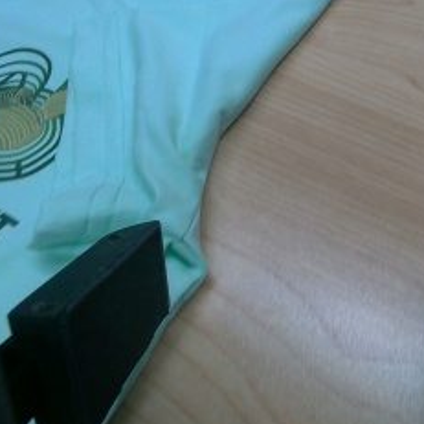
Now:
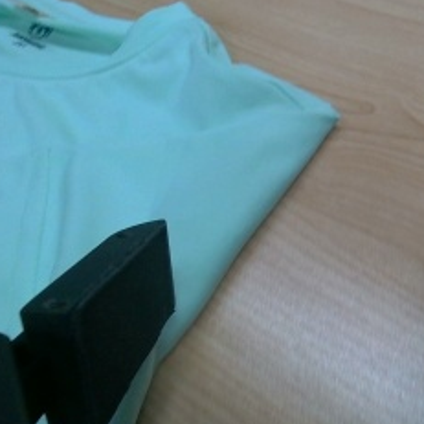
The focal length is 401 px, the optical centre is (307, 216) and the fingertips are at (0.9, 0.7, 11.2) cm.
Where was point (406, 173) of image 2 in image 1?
[393, 26]
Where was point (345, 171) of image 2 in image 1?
[346, 26]
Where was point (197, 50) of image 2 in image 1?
out of view
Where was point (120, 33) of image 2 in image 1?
out of view
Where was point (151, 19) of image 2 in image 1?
out of view
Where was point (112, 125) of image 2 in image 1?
out of view
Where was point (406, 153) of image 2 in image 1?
[392, 13]
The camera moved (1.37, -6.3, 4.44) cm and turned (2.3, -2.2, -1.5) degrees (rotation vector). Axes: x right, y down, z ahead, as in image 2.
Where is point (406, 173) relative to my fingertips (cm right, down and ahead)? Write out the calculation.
In image 1: (393, 26)
Lens distortion: small
Corrected for the turn = (393, 26) rotated by (-2.3, 2.2, 1.5) degrees = (412, 46)
Parallax in y = 46 - 173 = -127 px
Pixels from centre = 46 - 216 = -170 px
Depth = (focal length · move down - pixels from centre · move ahead) / parallax = (401 · (-6.3) - (-170) · 4.44) / (-127) = (-2526.3 - (-754.8)) / (-127) = -1771.5 / (-127) = 13.9 cm
Right of the camera = (x - centre x) · depth / focal length = (406 - 307) · 13.9 / 401 = 3.4 cm
Down from the camera = (y - centre y) · depth / focal length = (173 - 216) · 13.9 / 401 = -1.5 cm
From the fingertips = (right, down, depth) - fingertips = (3.4, -1.5, 13.9) - (0.9, 0.7, 11.2) = (2.5, -2.2, 2.7) cm
Would closing now pinch that exact spot? no
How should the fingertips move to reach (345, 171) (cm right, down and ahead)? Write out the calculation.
In image 1: (346, 26)
Lens distortion: small
Corrected for the turn = (346, 26) rotated by (-2.3, 2.2, 1.5) degrees = (365, 46)
Parallax in y = 46 - 171 = -125 px
Pixels from centre = 46 - 216 = -170 px
Depth = (focal length · move down - pixels from centre · move ahead) / parallax = (401 · (-6.3) - (-170) · 4.44) / (-125) = (-2526.3 - (-754.8)) / (-125) = -1771.5 / (-125) = 14.2 cm
Right of the camera = (x - centre x) · depth / focal length = (345 - 307) · 14.2 / 401 = 1.3 cm
Down from the camera = (y - centre y) · depth / focal length = (171 - 216) · 14.2 / 401 = -1.6 cm
From the fingertips = (right, down, depth) - fingertips = (1.3, -1.6, 14.2) - (0.9, 0.7, 11.2) = (0.4, -2.3, 3.0) cm
Would closing now pinch that exact spot? no
